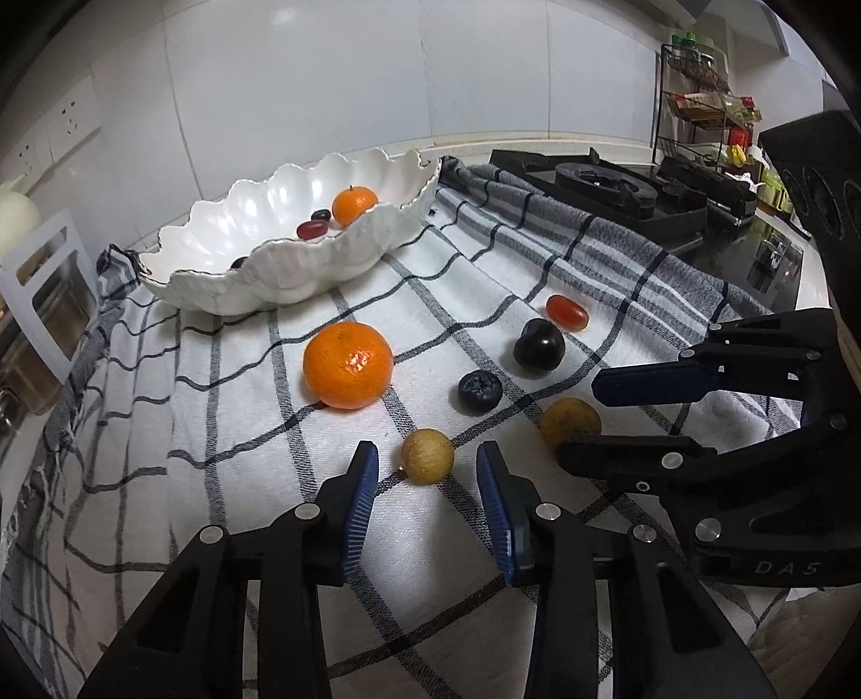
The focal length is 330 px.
Which horizontal direction in the frame leads the checked cloth at pixel [259, 430] to the small yellow longan?

right

Imagine someone sliding the mandarin over to the dark cherry. Right or left, in the image?

right

Keeping the red grape tomato at pixel [566, 311] where it is, which way must the mandarin be moved to reach it, right or left?

right

Is the white scalloped bowl at pixel [280, 269] to the left or right of the small yellow longan in the image?

left

which direction in depth does the blueberry travel to get to the mandarin: farther from the camera or closer to it?

farther

Would carrying the mandarin to the red grape tomato at pixel [566, 311] move it farther from the camera or closer to the camera?

closer

